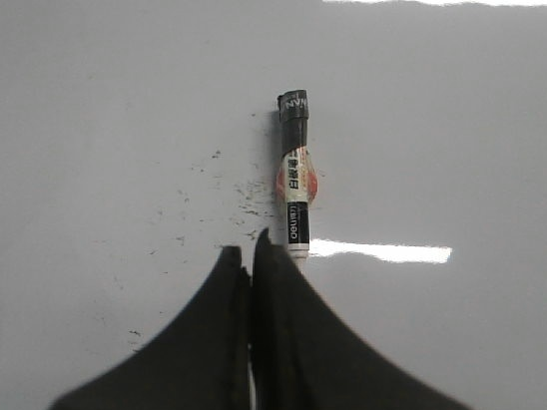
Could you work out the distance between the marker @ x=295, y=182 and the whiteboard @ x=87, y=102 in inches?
About 6.7 inches.
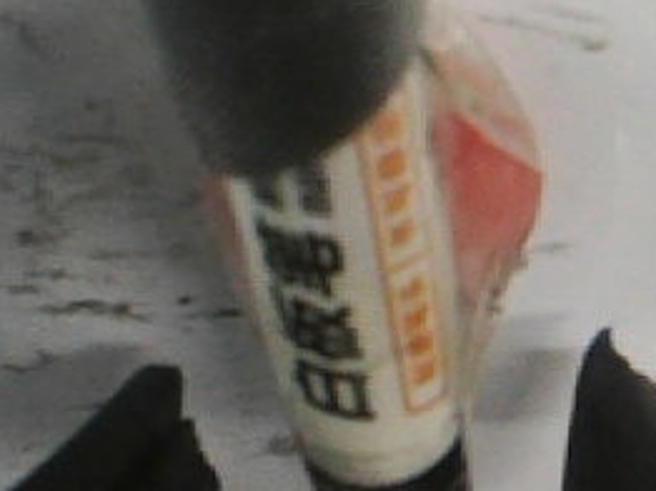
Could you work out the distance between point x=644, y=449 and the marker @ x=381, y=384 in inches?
About 1.0 inches.
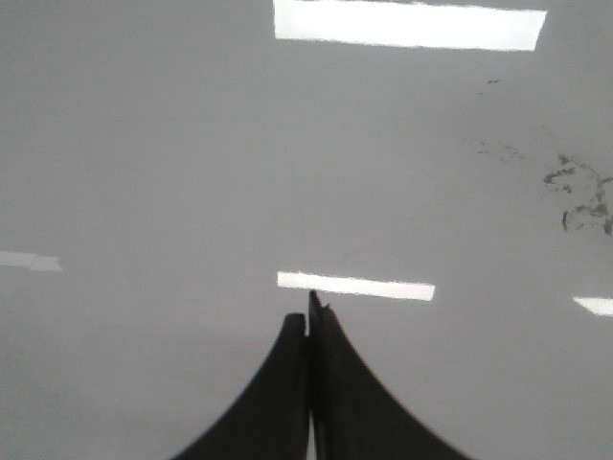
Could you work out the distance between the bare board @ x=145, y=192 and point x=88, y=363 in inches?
About 5.0 inches.
